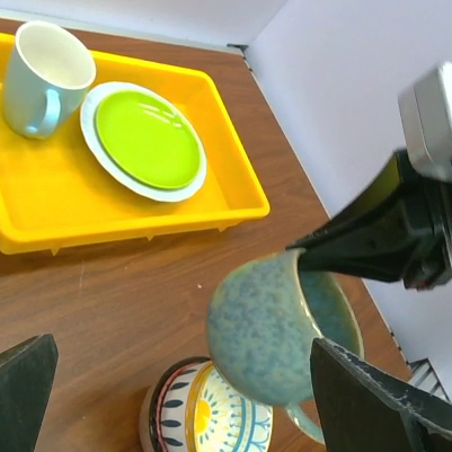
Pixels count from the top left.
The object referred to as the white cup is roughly 0.121 m long.
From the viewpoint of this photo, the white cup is 0.422 m away.
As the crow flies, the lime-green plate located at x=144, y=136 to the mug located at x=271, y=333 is 0.385 m.
